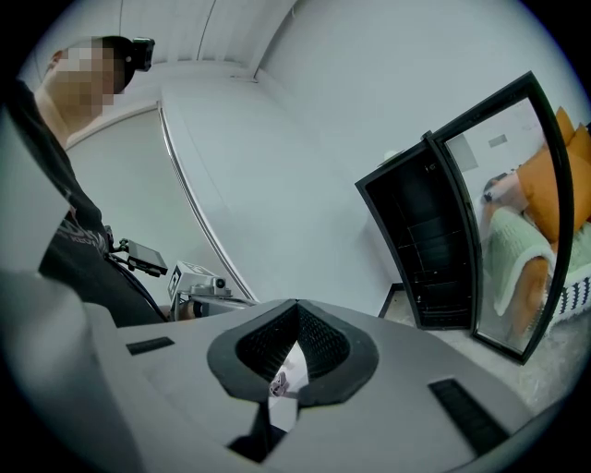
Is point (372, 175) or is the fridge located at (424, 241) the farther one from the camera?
the fridge located at (424, 241)

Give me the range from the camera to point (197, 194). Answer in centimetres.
63 centimetres

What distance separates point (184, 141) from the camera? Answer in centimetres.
65 centimetres

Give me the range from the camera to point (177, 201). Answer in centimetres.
63 centimetres

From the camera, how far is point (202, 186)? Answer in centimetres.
66 centimetres

